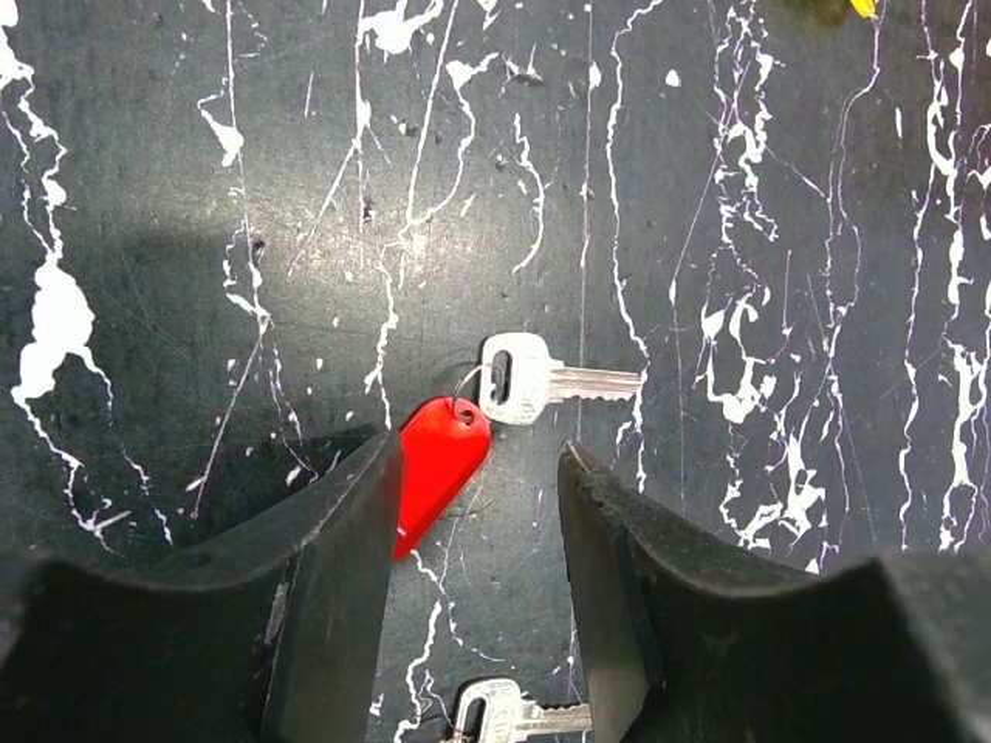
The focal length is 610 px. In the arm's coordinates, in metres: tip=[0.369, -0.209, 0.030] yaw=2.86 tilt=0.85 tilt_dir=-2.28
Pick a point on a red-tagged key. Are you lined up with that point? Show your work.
Red-tagged key: at (445, 445)
Spot straight below the gripper: (470, 449)
Error right in the picture ≈ -0.006 m
Error up in the picture ≈ 0.001 m
Picture right, in the arm's axes = (cos(yaw), sin(yaw)) = (cos(2.86), sin(2.86)) = (-0.961, 0.278)
Picture up, in the arm's axes = (-sin(yaw), cos(yaw)) = (-0.278, -0.961)
Move = error right × picture right + error up × picture up = -0.006 × (-0.961, 0.278) + 0.001 × (-0.278, -0.961) = (0.005, -0.003) m
Goal = tip + move = (0.369, -0.209) + (0.005, -0.003) = (0.374, -0.212) m
Length of the move = √(0.005² + (-0.003)²) = 0.006 m
Lined up (within 0.02 m)? 0.006 < 0.02, so yes
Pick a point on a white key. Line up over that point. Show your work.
White key: at (542, 380)
Spot straight below the gripper: (470, 449)
Error right in the picture ≈ 0.026 m
Error up in the picture ≈ 0.016 m
Picture right, in the arm's axes = (cos(yaw), sin(yaw)) = (cos(2.86), sin(2.86)) = (-0.961, 0.278)
Picture up, in the arm's axes = (-sin(yaw), cos(yaw)) = (-0.278, -0.961)
Move = error right × picture right + error up × picture up = 0.026 × (-0.961, 0.278) + 0.016 × (-0.278, -0.961) = (-0.029, -0.008) m
Goal = tip + move = (0.369, -0.209) + (-0.029, -0.008) = (0.340, -0.217) m
Length of the move = √((-0.029)² + (-0.008)²) = 0.030 m
Lined up before moving (within 0.02 m)? 0.030 ≥ 0.02, so no
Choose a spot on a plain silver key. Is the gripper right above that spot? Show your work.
Plain silver key: at (514, 719)
Spot straight below the gripper: (470, 449)
Error right in the picture ≈ 0.019 m
Error up in the picture ≈ -0.086 m
Picture right, in the arm's axes = (cos(yaw), sin(yaw)) = (cos(2.86), sin(2.86)) = (-0.961, 0.278)
Picture up, in the arm's axes = (-sin(yaw), cos(yaw)) = (-0.278, -0.961)
Move = error right × picture right + error up × picture up = 0.019 × (-0.961, 0.278) + (-0.086) × (-0.278, -0.961) = (0.006, 0.088) m
Goal = tip + move = (0.369, -0.209) + (0.006, 0.088) = (0.375, -0.121) m
Length of the move = √(0.006² + 0.088²) = 0.088 m
Lined up (within 0.02 m)? 0.088 ≥ 0.02, so no
